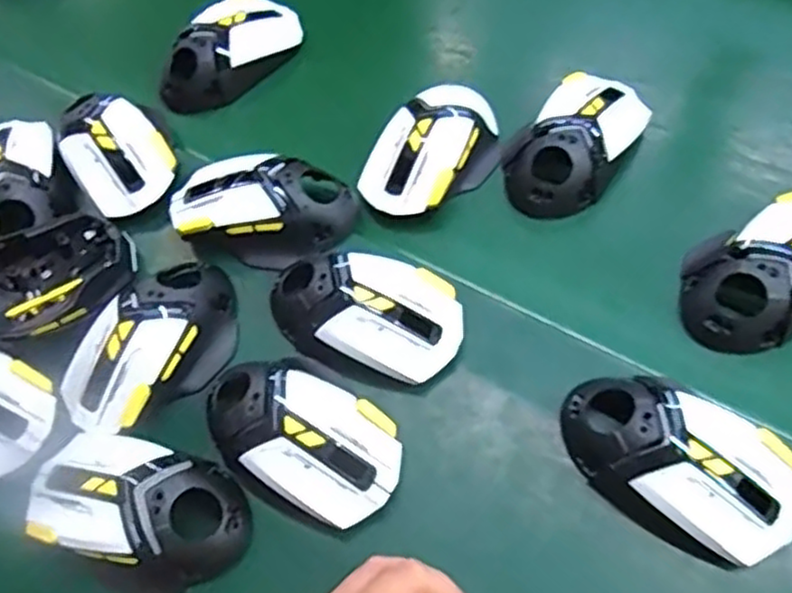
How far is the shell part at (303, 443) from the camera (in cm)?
38.6
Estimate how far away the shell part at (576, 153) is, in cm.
48.1
